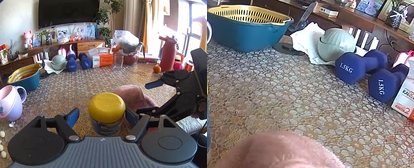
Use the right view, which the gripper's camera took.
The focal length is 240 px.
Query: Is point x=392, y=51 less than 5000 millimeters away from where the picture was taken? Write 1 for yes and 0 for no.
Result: 1
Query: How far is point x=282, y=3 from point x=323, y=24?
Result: about 52.3 centimeters
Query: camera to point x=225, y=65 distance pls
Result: about 43.2 centimeters
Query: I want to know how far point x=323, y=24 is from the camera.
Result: about 197.1 centimeters
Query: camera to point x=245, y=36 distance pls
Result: about 46.5 centimeters
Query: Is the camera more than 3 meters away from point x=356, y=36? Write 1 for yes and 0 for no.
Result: 0
